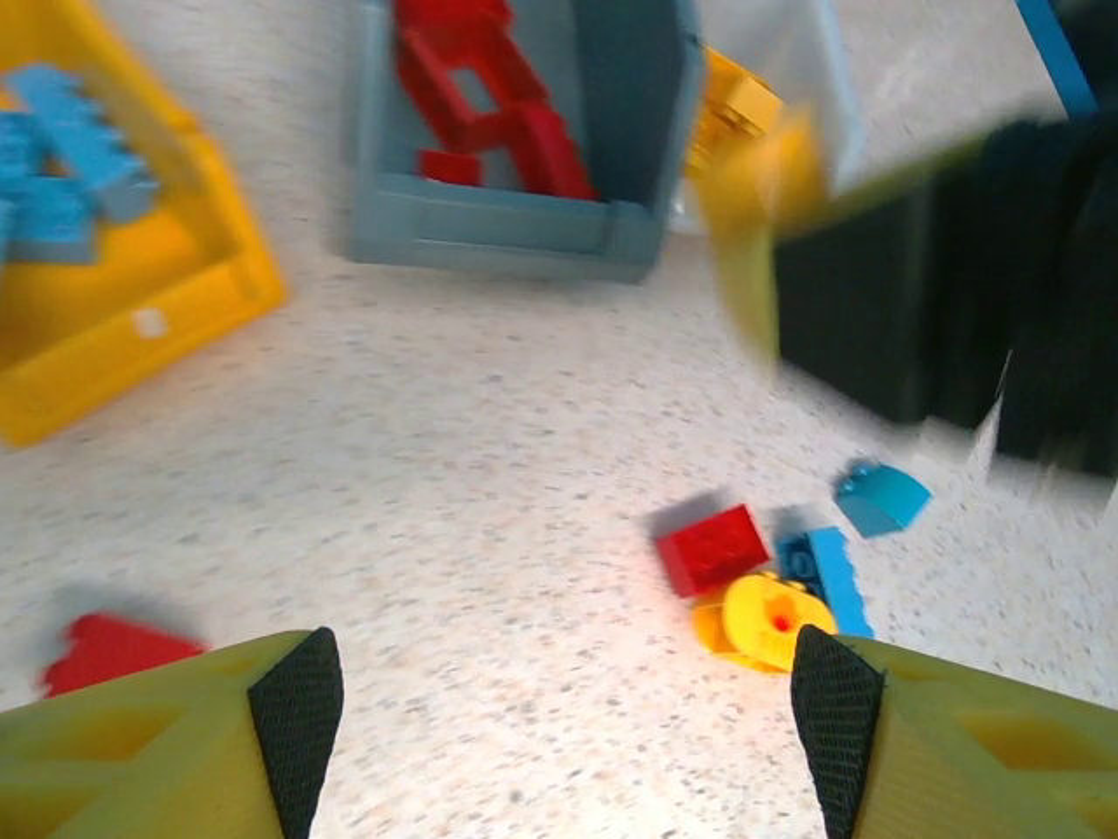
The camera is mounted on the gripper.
Query: Turn this picture through a full turn: is the small blue brick at <110, 173> then on the left or right of it?
Result: left
Query: Which way would a fan aimed from the curved blue brick at <879, 497> at the small blue brick at <110, 173> push the air, left or right as seen by the camera?
Result: left
